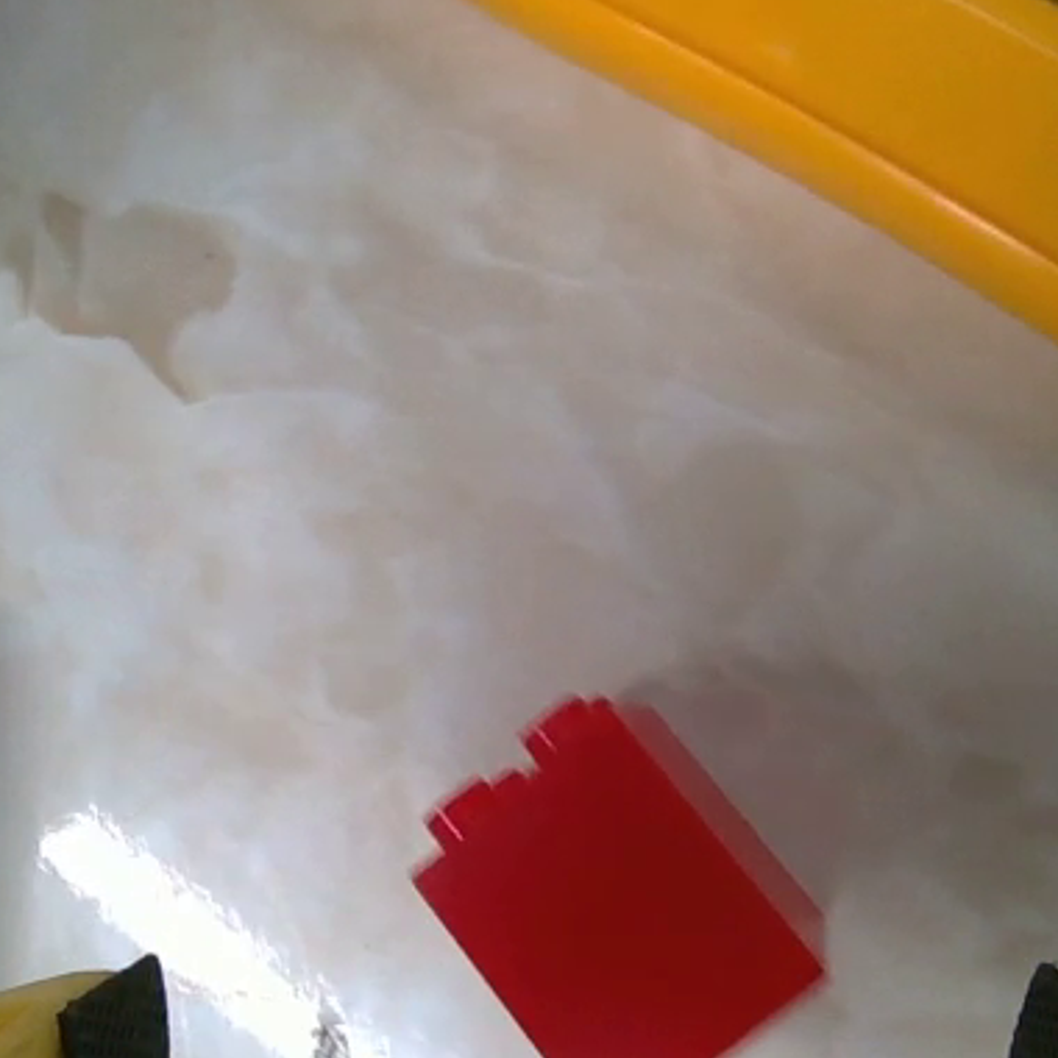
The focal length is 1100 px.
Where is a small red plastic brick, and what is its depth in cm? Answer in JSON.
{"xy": [622, 909], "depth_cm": 12.4}
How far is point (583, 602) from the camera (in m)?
0.16
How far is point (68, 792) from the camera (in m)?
0.17
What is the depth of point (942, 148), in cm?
11.6
